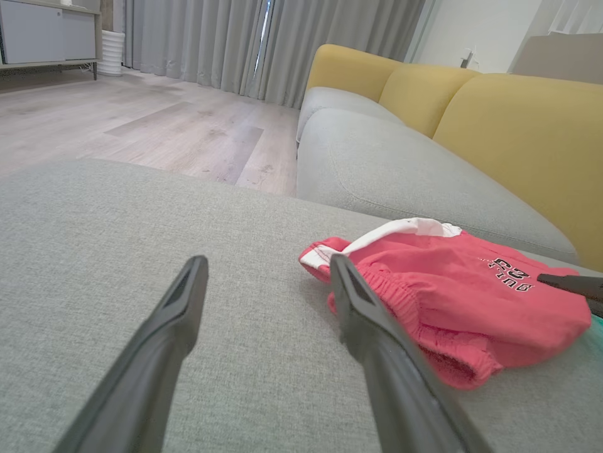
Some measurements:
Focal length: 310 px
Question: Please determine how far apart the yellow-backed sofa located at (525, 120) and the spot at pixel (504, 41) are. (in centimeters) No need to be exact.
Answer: I get 108cm.

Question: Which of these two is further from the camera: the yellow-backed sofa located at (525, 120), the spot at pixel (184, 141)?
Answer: The spot at pixel (184, 141), it's more distant.

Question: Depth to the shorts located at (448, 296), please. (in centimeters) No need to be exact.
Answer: The depth is 19cm.

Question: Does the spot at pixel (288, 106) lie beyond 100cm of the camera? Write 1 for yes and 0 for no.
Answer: 1

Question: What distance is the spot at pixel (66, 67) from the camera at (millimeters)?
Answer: Roughly 2452mm.

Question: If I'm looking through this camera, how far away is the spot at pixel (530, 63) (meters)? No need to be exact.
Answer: Approximately 1.56m.

